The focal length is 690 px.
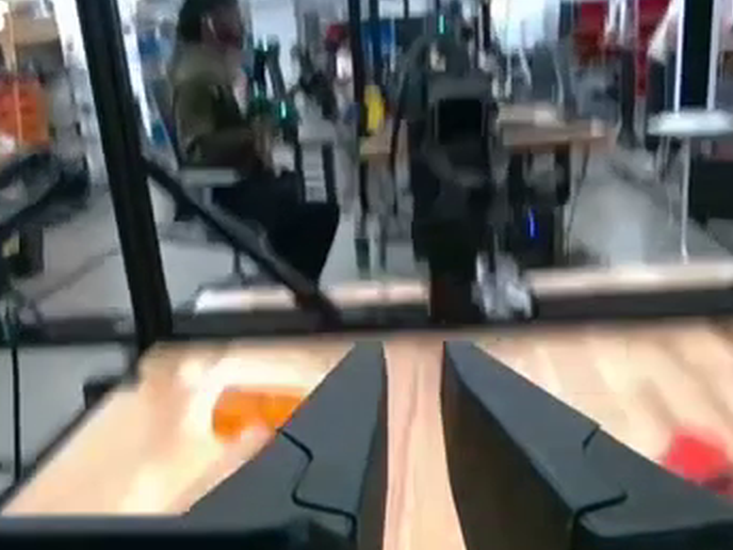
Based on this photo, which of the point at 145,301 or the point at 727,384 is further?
the point at 145,301

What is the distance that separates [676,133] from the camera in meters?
3.244

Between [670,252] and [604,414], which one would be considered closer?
[604,414]

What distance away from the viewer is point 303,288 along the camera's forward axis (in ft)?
2.646

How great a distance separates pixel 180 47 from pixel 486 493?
9.509ft

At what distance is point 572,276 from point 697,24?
2.763m

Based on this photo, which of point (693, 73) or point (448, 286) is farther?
point (693, 73)

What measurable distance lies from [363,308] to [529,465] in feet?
2.521

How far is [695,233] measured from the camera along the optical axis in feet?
12.569

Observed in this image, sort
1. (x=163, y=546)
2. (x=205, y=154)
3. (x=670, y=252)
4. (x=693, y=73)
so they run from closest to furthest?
(x=163, y=546), (x=205, y=154), (x=693, y=73), (x=670, y=252)

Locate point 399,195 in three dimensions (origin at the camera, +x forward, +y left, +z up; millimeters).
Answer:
(607, -28, 70)

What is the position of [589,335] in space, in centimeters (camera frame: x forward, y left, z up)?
(75.2, -23.8, -6.5)

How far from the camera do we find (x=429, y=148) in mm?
589

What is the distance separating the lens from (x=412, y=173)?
1.922 ft

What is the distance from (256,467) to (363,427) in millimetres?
13

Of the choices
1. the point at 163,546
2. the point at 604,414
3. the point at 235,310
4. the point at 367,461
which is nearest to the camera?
the point at 163,546

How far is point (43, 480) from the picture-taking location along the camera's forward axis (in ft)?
1.830

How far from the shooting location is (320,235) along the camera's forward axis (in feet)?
8.336

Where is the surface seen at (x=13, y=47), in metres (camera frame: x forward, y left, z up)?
(4.910, 2.593, 1.668)

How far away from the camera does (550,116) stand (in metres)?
2.499

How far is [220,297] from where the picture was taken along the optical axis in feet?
3.082

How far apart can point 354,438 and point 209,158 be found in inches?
106.51

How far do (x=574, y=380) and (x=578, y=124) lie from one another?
1.843m
